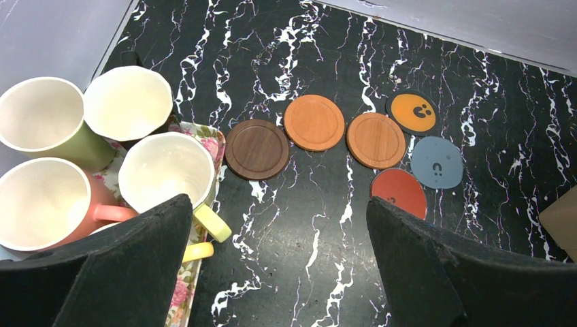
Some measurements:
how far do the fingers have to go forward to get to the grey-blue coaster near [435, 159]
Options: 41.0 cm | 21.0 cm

21.0 cm

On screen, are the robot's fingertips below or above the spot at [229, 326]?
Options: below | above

above

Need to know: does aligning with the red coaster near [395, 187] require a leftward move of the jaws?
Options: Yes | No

No

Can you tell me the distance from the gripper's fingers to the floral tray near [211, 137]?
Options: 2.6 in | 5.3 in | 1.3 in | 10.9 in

10.9 in

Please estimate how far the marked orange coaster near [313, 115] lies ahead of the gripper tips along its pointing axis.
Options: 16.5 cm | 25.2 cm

25.2 cm

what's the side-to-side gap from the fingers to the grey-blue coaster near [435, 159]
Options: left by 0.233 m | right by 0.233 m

right by 0.233 m

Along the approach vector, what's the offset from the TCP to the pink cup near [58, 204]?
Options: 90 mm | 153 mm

90 mm

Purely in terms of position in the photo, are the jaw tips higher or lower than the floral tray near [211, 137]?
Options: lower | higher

lower

